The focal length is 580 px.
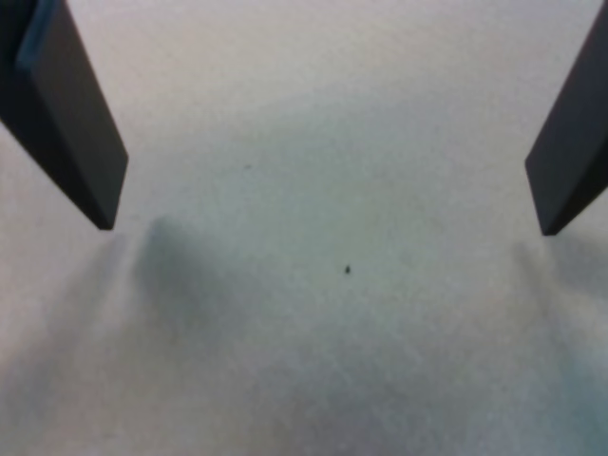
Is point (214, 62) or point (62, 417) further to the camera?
point (214, 62)

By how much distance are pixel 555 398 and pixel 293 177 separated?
0.243 feet

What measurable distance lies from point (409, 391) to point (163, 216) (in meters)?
0.07

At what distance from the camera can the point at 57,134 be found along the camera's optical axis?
89 millimetres

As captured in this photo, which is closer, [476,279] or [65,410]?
[65,410]

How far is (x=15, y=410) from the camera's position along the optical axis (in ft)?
0.32

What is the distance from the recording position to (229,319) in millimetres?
111

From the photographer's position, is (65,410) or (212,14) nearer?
(65,410)

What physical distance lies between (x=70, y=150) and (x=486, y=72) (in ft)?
0.42

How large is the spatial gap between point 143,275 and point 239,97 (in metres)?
0.07

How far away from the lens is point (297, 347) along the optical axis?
0.11 m

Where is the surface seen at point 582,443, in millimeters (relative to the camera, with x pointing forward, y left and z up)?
(95, -44, -35)

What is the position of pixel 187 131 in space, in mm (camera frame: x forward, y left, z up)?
(155, 31, 25)

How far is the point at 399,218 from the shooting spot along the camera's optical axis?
0.13 m

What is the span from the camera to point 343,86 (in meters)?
0.17

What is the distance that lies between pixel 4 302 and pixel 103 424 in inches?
1.39

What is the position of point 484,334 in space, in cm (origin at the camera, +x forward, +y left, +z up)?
(10.9, -3.3, -2.0)

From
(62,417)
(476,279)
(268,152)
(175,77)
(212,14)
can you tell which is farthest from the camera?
(212,14)

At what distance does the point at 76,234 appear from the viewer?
0.418ft

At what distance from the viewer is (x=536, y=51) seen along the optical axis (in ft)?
0.61

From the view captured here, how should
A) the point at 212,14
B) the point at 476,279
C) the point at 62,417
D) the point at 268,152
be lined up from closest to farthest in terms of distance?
the point at 62,417, the point at 476,279, the point at 268,152, the point at 212,14

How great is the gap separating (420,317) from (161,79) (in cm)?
10.8

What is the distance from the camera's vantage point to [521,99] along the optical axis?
167 millimetres
